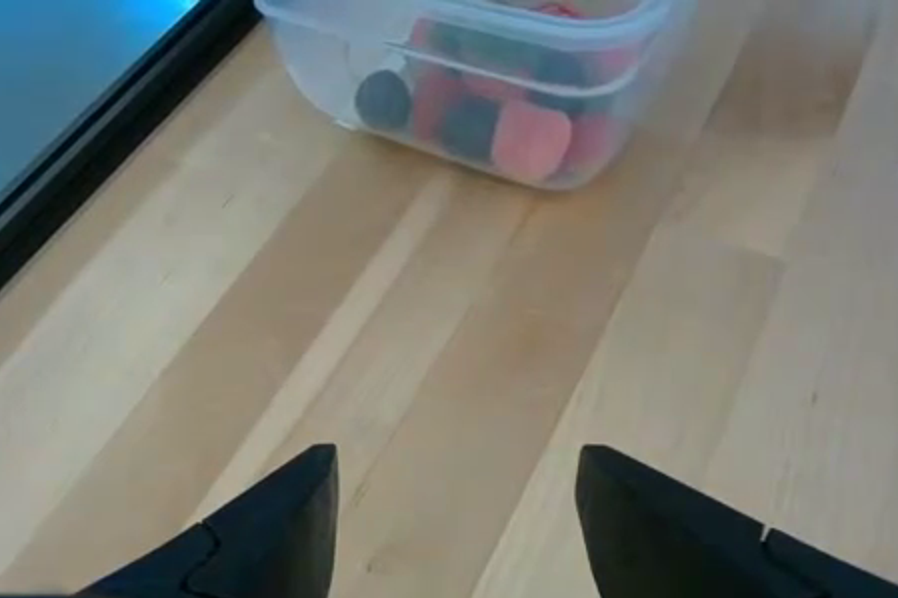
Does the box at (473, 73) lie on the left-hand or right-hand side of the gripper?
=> My answer: right.
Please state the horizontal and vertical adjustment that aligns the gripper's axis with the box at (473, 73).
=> You'd move 1.9 centimetres right and 7.5 centimetres up.
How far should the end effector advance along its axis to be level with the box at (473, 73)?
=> I'd say 14.9 centimetres.
